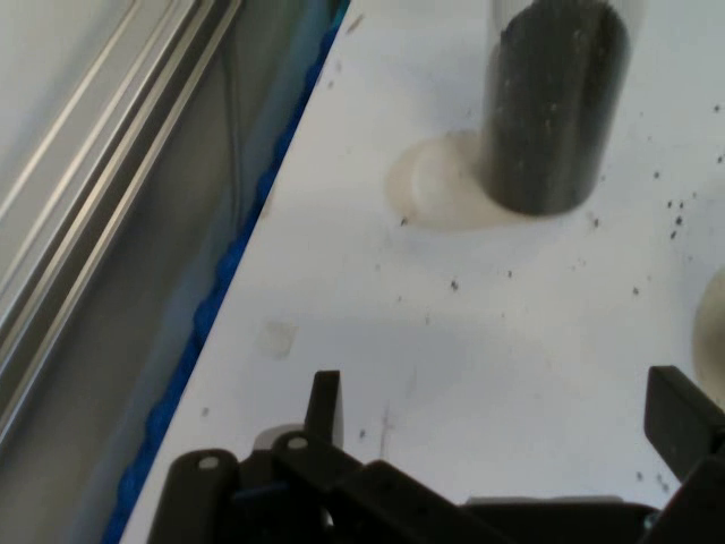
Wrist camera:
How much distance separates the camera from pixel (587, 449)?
about 308 millimetres
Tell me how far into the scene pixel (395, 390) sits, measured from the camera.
about 334 millimetres
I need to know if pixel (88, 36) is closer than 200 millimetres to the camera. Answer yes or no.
no
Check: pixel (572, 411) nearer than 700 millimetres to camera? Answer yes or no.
yes
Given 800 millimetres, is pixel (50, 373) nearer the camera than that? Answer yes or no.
yes
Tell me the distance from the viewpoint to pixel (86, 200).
about 418 millimetres
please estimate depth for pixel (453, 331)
about 346 millimetres
